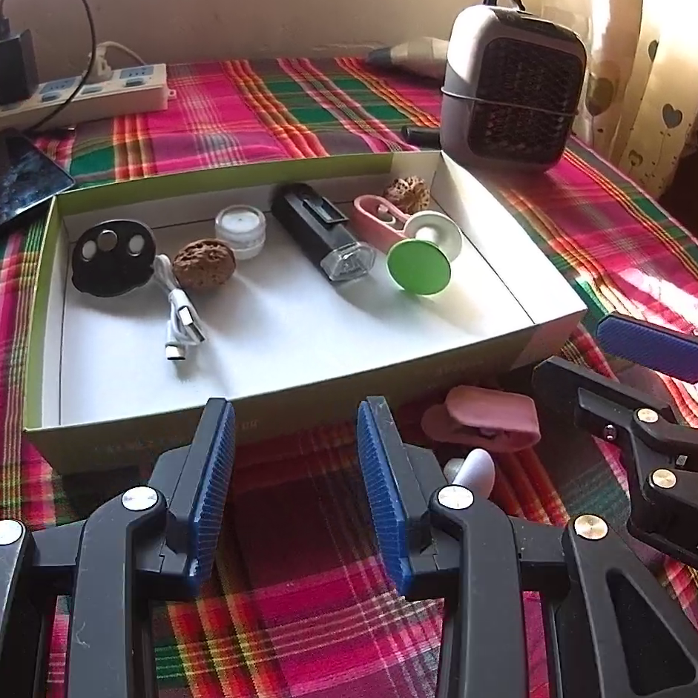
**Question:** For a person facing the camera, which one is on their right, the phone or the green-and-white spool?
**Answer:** the phone

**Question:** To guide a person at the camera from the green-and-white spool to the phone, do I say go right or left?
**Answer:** left

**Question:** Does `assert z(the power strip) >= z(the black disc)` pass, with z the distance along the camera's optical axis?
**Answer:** yes

